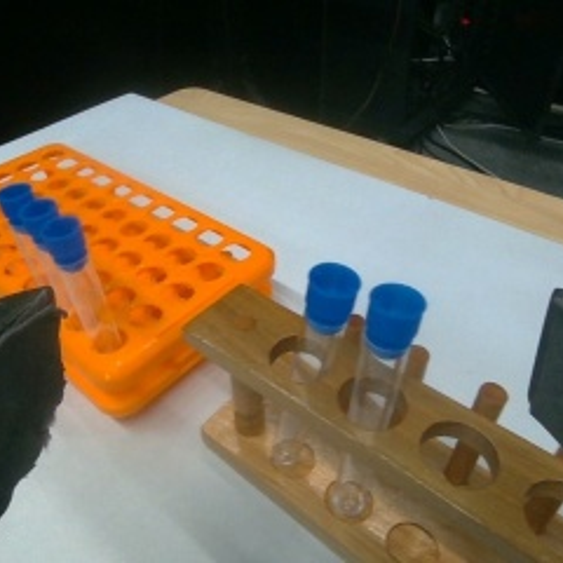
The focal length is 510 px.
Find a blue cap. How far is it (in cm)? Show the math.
Location: (336, 282)
Edge pixels: (319, 331), (339, 264)
Size in pixels = sqrt((339 - 319)^2 + (331 - 264)^2) = 70 px
True size ≈ 2.2 cm
Distance = focal length * true size / size in pixels = 510 * 2.2 / 70 = 16.0 cm
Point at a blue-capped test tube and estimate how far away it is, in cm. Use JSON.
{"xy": [397, 303], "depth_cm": 14.6}
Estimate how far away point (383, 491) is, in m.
0.216
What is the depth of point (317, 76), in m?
1.536
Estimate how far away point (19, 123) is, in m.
1.181
